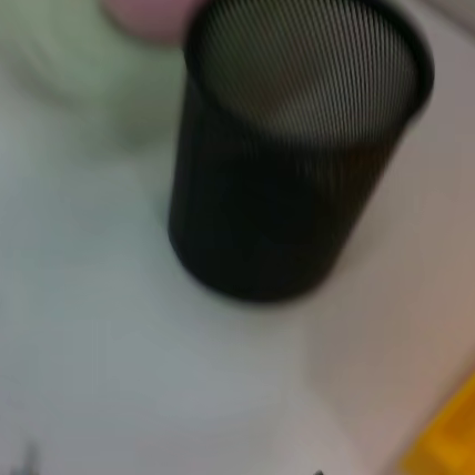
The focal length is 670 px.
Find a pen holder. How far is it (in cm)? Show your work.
Location: (296, 175)
Endpoints: (187, 80), (374, 187)
Span in the image = sqrt((374 - 187)^2 + (187 - 80)^2) = 215 px
Real span: about 7.8 cm
Depth = focal length * real span / span in the image = 670 * 7.8 / 215 = 24.3 cm
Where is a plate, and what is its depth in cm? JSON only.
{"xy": [36, 47], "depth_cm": 38.2}
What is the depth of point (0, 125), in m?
0.362
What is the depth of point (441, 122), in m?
0.376
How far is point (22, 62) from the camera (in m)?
0.387
